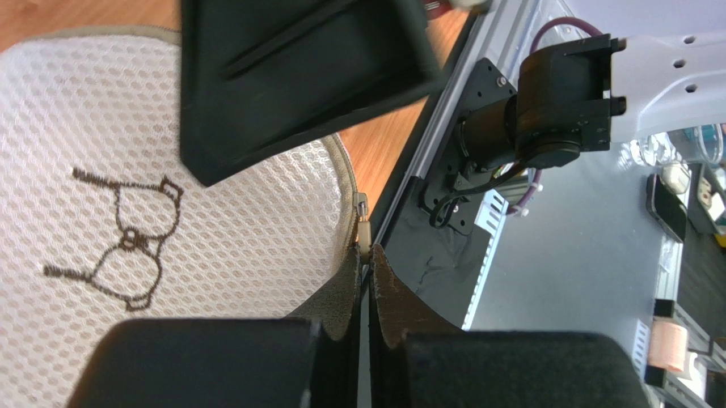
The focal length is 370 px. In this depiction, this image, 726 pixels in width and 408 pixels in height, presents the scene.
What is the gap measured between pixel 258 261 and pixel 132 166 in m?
0.058

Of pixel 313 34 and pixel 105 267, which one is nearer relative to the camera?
pixel 313 34

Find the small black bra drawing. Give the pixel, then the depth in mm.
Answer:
[122,245], 137 mm

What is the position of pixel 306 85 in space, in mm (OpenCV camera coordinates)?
(-15, -30, 90)

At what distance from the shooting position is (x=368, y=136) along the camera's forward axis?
0.334 metres

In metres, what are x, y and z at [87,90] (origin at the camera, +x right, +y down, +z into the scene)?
(-0.100, -0.041, 0.129)

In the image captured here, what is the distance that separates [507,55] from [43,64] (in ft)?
1.493

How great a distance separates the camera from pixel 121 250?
137mm

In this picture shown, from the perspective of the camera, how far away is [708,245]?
3038mm

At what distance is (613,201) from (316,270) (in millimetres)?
572

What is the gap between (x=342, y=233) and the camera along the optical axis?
144 mm

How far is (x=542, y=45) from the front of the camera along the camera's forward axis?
0.497m

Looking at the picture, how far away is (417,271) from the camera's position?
34.4 centimetres

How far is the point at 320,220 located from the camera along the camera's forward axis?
0.144m

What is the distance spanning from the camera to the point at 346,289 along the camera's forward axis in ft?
0.323

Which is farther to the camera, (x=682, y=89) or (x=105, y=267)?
(x=682, y=89)

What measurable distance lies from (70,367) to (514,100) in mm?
353

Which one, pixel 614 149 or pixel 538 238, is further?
pixel 614 149
